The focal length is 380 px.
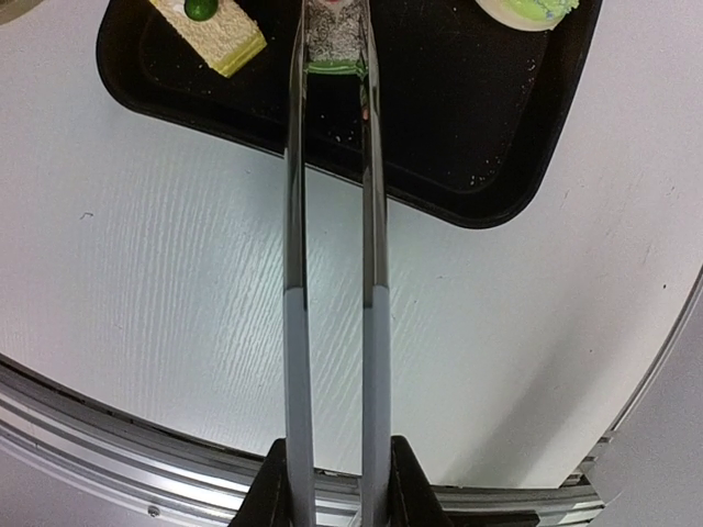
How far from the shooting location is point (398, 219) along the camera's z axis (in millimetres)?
204

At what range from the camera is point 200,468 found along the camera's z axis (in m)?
0.248

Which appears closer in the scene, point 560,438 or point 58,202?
point 58,202

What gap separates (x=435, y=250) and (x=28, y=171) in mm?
258

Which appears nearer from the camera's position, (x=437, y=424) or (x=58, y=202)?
(x=58, y=202)

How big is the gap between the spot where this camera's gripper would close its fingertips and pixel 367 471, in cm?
2.3

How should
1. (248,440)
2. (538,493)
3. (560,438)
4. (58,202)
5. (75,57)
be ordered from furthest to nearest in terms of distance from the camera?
(538,493) > (560,438) > (248,440) > (58,202) > (75,57)

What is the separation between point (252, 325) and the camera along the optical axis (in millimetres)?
219

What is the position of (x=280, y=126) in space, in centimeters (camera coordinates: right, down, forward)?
(-3.2, -6.9, 18.0)

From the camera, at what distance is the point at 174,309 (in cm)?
21.2

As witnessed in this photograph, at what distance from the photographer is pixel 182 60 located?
16.5cm

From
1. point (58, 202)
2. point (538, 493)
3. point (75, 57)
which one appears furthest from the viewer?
point (538, 493)

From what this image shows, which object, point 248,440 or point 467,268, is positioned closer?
point 467,268

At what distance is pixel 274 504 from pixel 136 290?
18.5 centimetres

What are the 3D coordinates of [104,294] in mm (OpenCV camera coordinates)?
(-150, 19, 205)

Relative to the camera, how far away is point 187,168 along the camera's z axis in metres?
0.186

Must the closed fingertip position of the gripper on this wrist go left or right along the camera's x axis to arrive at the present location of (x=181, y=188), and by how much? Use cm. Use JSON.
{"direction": "left", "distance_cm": 8.7}

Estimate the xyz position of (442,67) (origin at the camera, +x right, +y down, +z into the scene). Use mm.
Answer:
(52, -104, 177)

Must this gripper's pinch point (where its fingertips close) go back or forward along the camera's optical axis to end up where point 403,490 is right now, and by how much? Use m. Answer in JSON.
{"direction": "back", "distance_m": 0.027}

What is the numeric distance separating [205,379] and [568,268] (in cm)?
25.2

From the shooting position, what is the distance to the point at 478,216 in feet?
0.609

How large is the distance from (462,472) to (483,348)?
0.132 meters

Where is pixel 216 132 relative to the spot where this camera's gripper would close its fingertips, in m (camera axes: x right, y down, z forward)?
(-0.057, -0.112, 0.065)

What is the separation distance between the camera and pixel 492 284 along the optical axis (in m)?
0.222

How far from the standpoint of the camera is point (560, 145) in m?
0.196

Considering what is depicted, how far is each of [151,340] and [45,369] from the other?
11.1 cm
